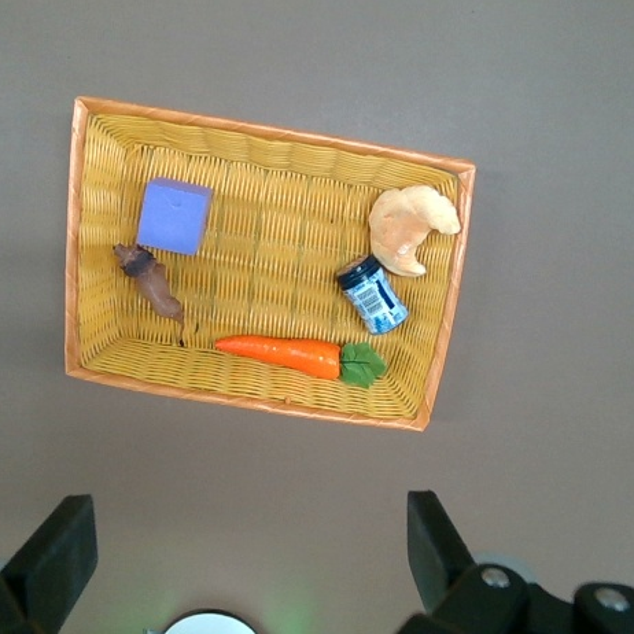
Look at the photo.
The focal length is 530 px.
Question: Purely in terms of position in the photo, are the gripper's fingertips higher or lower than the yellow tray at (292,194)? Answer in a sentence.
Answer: In the photo, the gripper's fingertips appear lower than the yellow tray at (292,194).

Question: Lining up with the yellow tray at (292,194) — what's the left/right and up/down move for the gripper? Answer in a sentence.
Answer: Move the gripper 19 mm to the right and 132 mm up.

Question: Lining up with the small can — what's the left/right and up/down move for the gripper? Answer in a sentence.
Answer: Move the gripper 91 mm to the right and 42 mm up.

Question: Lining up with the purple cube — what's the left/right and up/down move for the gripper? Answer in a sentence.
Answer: Move the gripper 97 mm to the left and 117 mm up.

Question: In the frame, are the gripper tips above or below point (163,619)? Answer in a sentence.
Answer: In the frame, the gripper tips are above point (163,619).

